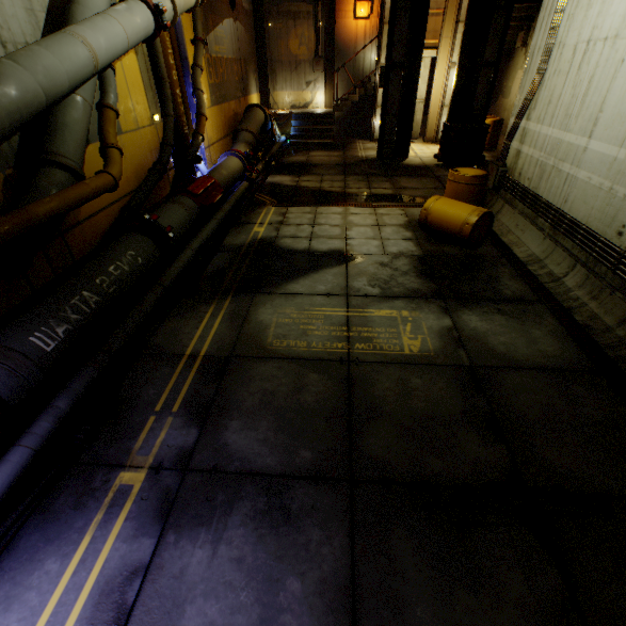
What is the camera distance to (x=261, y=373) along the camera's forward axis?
4.11m

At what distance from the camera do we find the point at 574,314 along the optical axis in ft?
16.3

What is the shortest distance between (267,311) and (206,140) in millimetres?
8467

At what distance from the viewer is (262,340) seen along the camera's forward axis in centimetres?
460

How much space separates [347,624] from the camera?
229 centimetres

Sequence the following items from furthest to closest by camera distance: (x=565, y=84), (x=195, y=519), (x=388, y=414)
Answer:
(x=565, y=84), (x=388, y=414), (x=195, y=519)

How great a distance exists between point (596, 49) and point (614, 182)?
2219 mm

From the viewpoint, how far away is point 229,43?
1278cm

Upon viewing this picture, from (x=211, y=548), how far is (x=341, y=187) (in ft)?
31.8

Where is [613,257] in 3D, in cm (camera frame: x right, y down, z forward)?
(414, -77, 468)

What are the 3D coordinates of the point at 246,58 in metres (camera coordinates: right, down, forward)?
(-2.98, -11.49, 15.13)

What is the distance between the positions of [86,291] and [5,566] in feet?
9.34

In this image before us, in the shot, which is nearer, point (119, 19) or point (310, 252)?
point (119, 19)

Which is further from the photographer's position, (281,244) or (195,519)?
(281,244)

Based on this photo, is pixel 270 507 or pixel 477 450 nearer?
pixel 270 507

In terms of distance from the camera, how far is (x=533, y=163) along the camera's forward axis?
671 centimetres

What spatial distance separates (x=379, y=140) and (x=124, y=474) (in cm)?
1341

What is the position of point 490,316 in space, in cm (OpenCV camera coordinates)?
(259, 4, 499)

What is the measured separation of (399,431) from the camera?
3.45m

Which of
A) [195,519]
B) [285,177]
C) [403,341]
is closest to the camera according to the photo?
[195,519]

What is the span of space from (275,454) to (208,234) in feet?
16.5

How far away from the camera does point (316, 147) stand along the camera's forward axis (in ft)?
50.8

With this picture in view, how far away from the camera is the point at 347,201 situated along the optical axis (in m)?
9.29
